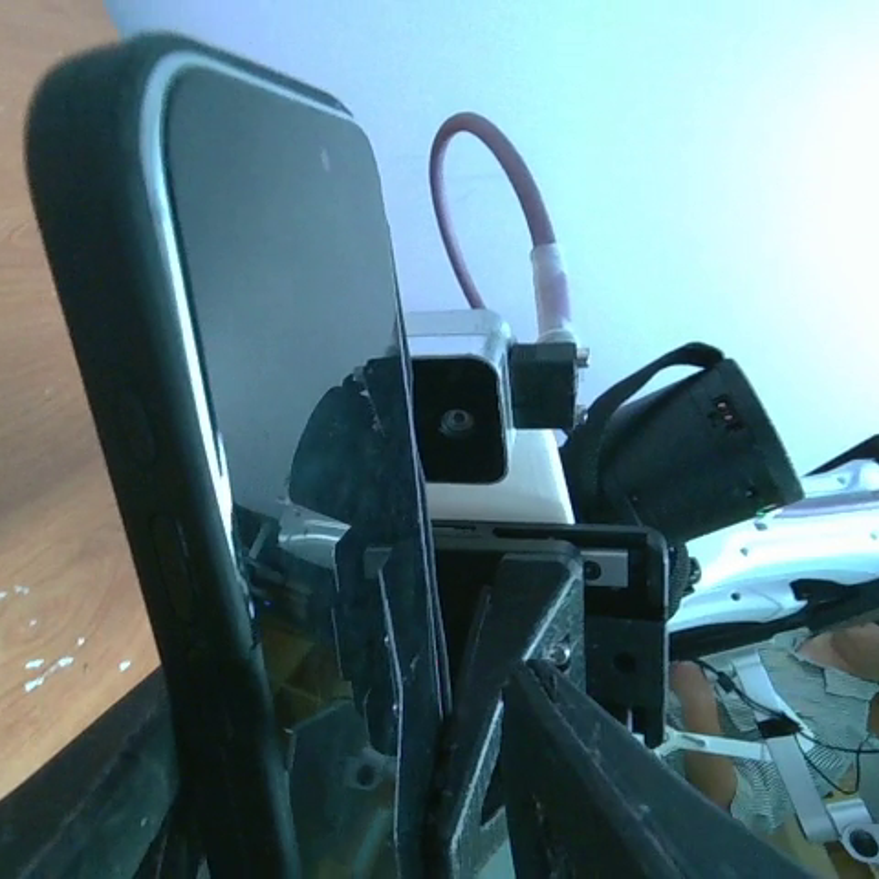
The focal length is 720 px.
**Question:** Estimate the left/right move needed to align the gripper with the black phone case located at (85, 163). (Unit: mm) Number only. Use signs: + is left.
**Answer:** 23

